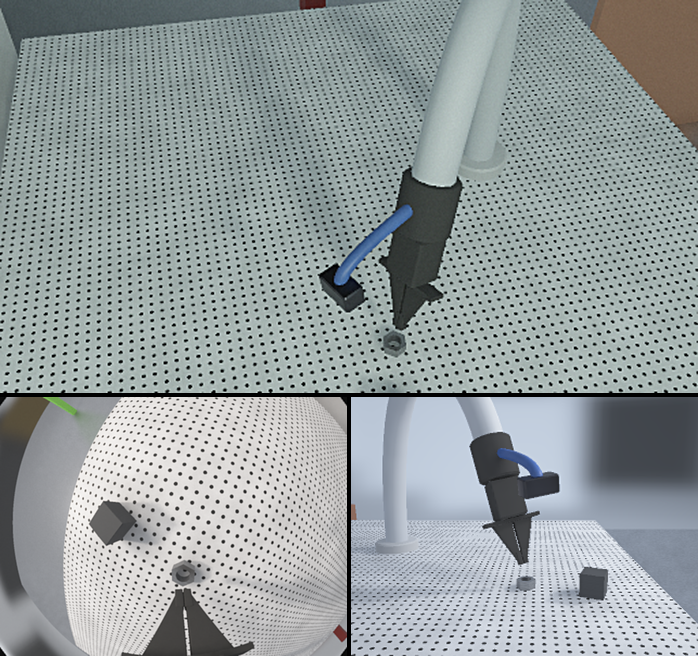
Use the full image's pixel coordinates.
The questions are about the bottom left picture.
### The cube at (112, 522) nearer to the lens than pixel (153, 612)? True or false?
true

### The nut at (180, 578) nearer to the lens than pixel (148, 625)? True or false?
true

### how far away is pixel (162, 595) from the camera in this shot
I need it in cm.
Approximately 16.2 centimetres.

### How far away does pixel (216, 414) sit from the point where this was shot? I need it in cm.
The camera is 12.3 centimetres from pixel (216, 414).

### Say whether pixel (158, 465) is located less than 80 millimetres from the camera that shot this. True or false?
false

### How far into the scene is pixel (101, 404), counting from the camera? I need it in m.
It's about 0.970 metres away.

